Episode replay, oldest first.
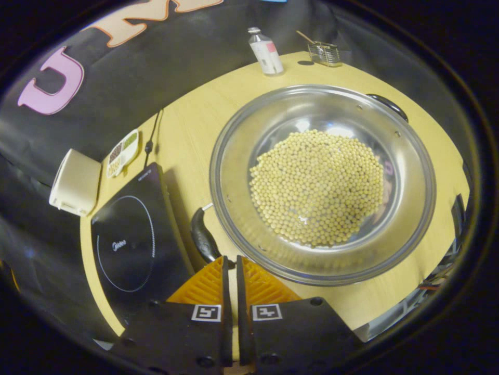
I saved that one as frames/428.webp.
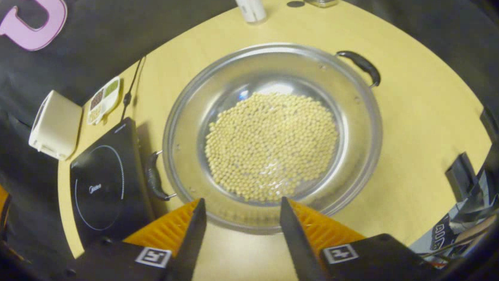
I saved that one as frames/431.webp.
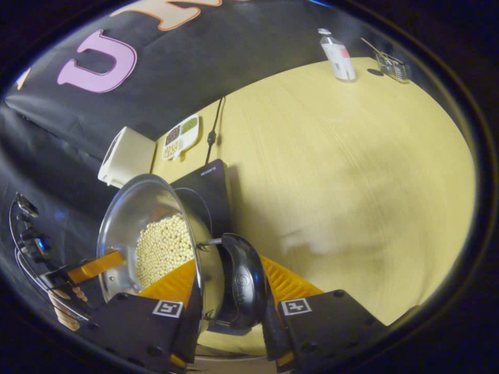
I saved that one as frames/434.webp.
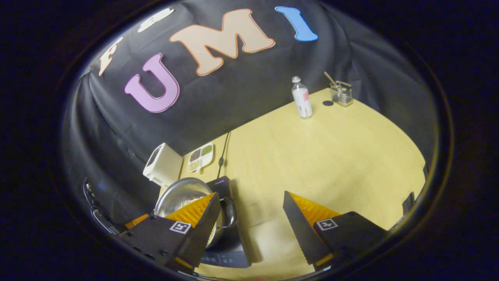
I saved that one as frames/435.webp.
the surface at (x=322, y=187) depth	27cm
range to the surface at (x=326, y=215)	8cm
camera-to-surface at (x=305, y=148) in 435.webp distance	39cm
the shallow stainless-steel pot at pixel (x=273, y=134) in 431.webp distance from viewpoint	29cm
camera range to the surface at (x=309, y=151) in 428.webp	25cm
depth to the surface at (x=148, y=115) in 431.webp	40cm
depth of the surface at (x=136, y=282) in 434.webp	20cm
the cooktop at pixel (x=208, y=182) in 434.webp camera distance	31cm
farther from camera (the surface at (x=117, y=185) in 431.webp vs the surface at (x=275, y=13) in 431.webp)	the surface at (x=275, y=13) in 431.webp
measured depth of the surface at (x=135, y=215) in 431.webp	25cm
